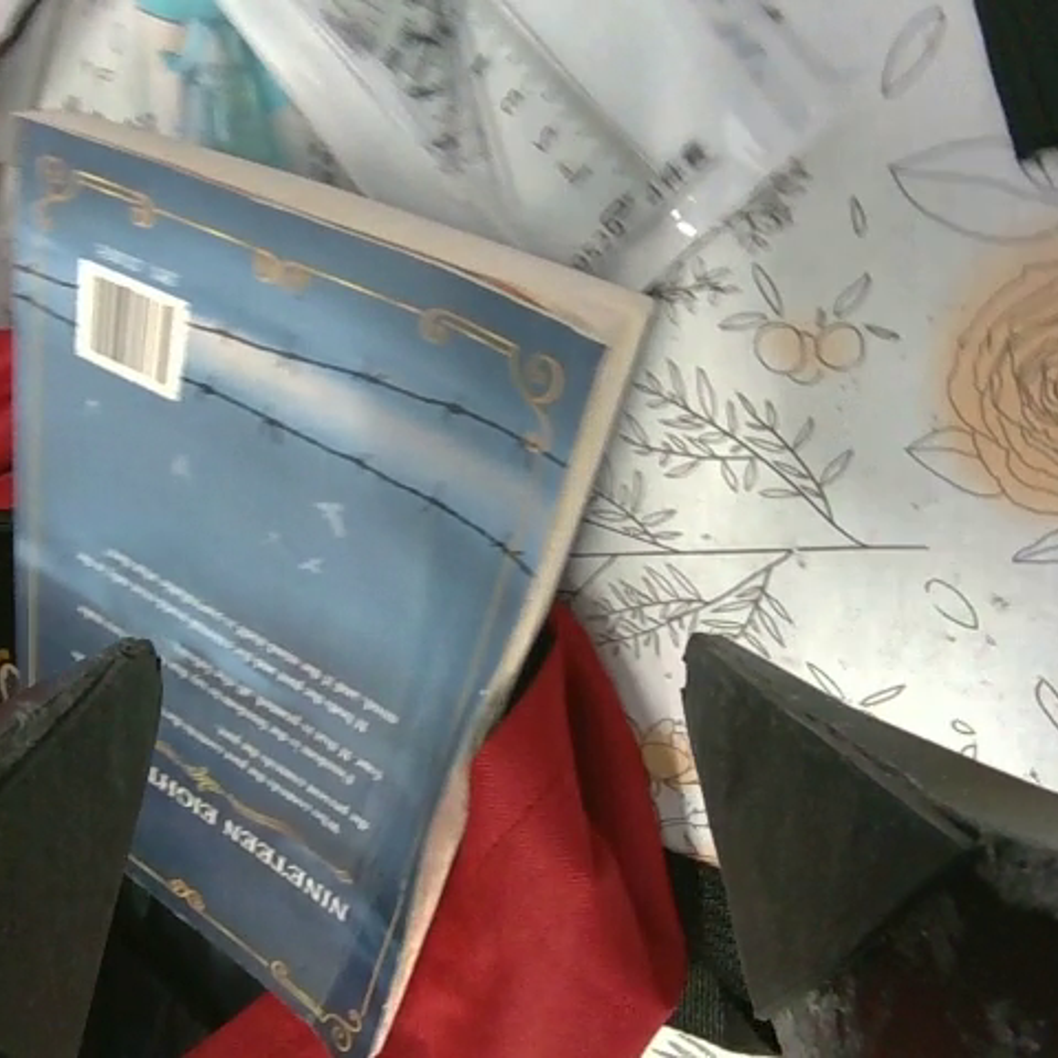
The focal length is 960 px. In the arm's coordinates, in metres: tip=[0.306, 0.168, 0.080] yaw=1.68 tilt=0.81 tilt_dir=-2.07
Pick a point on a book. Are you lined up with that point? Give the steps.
Book: pixel (327, 380)
Spot straight below the gripper: (558, 570)
Gap right in the image ≈ -0.053 m
Gap up in the image ≈ 0.028 m
Image right, in the arm's axes = (cos(yaw), sin(yaw)) = (cos(1.68), sin(1.68)) = (-0.109, 0.994)
Image up, in the arm's axes = (-sin(yaw), cos(yaw)) = (-0.994, -0.109)
Move = gap right * image right + gap up * image up = -0.053 * (-0.109, 0.994) + 0.028 * (-0.994, -0.109) = (-0.022, -0.056) m
Target = tip + move = (0.306, 0.168) + (-0.022, -0.056) = (0.284, 0.112) m
Distance to move = sqrt((-0.022)^2 + (-0.056)^2) = 0.060 m
Lined up (within 0.02 m)? 0.060 >= 0.02, so no
